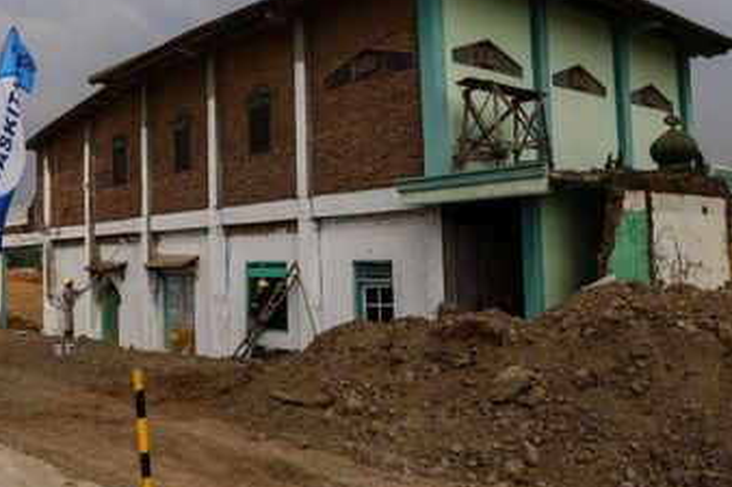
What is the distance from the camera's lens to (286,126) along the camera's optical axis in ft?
50.0

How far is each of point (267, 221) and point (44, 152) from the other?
44.9 feet

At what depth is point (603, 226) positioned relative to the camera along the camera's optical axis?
12405 mm

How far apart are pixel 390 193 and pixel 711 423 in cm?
708

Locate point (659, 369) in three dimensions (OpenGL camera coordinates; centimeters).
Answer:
(282, -122, -790)

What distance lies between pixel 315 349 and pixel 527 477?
4.84 meters

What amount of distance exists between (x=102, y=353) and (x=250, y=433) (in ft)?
33.1

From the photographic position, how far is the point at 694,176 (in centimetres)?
1368

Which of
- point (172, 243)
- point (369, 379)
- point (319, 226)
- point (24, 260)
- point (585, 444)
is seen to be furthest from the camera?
point (24, 260)

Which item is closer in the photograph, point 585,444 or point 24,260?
point 585,444

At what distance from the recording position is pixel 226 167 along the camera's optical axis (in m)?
16.7

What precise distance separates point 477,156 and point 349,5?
13.0 feet

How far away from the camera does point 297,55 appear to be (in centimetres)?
1484

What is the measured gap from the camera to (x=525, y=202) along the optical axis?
1207 centimetres

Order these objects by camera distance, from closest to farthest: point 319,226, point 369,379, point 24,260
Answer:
point 369,379
point 319,226
point 24,260

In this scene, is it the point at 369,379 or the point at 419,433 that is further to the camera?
the point at 369,379

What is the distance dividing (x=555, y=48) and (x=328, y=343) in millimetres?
8050

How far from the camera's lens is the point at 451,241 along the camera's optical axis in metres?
12.8

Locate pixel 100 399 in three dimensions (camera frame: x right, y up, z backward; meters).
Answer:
(-4.35, -2.54, -11.64)

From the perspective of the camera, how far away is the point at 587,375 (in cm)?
812

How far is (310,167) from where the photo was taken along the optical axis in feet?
48.3

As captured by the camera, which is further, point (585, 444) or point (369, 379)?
point (369, 379)

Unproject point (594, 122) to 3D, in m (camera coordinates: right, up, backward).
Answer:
(4.70, 2.61, -16.46)
